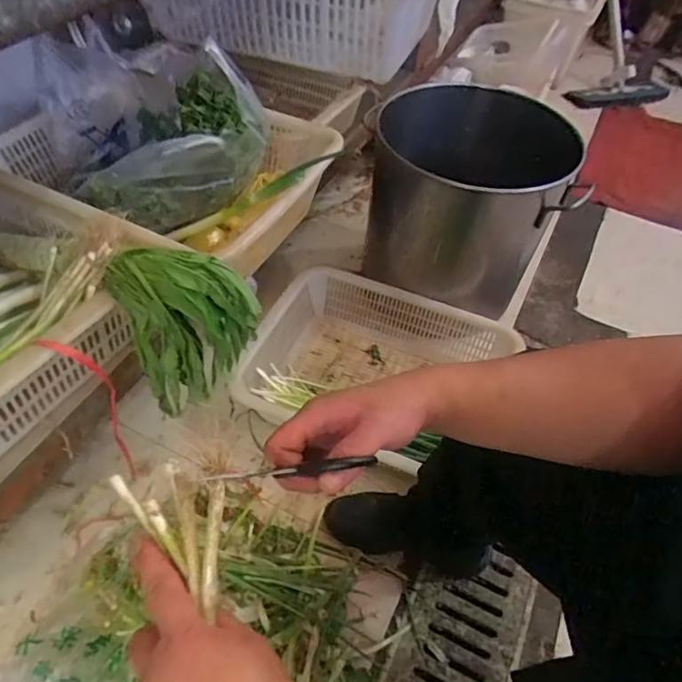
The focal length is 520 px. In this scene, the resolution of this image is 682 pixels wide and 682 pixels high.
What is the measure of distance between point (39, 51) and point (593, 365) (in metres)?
0.944

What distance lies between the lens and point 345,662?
757 mm

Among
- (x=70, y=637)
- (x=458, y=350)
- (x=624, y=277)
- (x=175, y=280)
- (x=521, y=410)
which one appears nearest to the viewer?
(x=521, y=410)

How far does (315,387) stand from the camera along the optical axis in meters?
1.114

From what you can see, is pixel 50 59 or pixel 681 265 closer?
pixel 50 59

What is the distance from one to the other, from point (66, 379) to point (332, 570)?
0.512 metres

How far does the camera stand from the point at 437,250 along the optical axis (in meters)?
1.090

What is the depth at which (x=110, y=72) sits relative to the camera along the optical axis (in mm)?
975

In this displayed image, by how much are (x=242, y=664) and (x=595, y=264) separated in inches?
55.68

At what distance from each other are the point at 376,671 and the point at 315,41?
1245 millimetres

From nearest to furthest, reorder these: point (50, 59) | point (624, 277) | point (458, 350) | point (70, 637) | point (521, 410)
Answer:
point (521, 410), point (70, 637), point (50, 59), point (458, 350), point (624, 277)

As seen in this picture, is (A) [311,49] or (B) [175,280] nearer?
(B) [175,280]

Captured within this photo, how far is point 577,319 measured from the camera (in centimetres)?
132.7

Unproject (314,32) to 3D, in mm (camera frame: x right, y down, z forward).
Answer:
(-59, -665, 1170)

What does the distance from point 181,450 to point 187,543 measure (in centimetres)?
73.8

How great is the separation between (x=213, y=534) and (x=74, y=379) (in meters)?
0.525

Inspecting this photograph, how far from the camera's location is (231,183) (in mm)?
901

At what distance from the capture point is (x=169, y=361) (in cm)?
72.2

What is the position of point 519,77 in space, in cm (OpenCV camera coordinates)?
(61.0, -90.0, 186.7)

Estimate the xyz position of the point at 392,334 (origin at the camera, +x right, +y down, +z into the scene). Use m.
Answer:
(0.118, -0.014, 1.212)

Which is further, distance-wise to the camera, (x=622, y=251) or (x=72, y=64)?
(x=622, y=251)

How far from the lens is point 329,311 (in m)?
1.244

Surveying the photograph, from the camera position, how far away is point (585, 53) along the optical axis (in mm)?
2347
